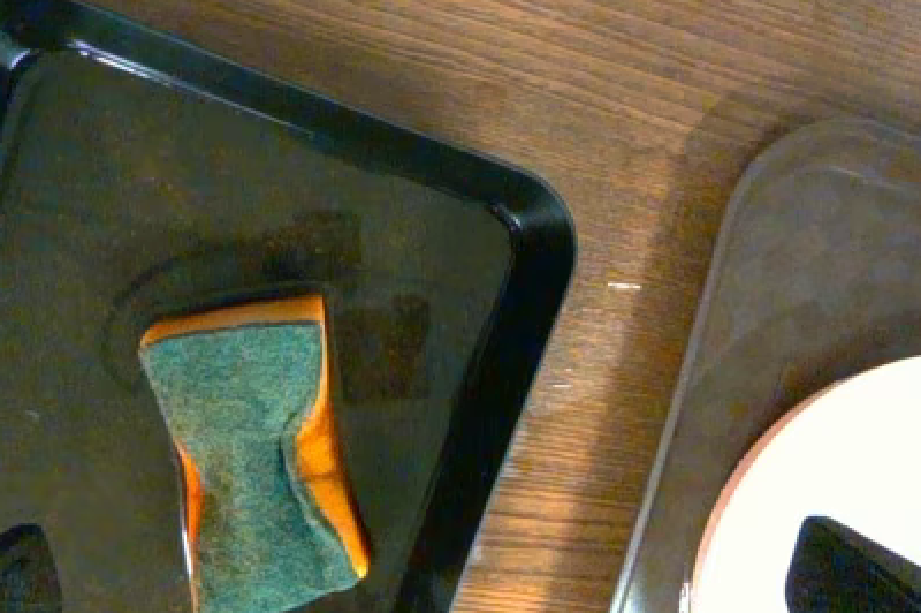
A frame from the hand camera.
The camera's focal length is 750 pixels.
Left or right: which way must the jaws travel to line up with the black tray at (127, 183)?

left

Left of the end effector or right of it, where's the sponge at (233, 362)?

left

Can you tell how far the black tray at (127, 183) is from the camera?

24.2 centimetres

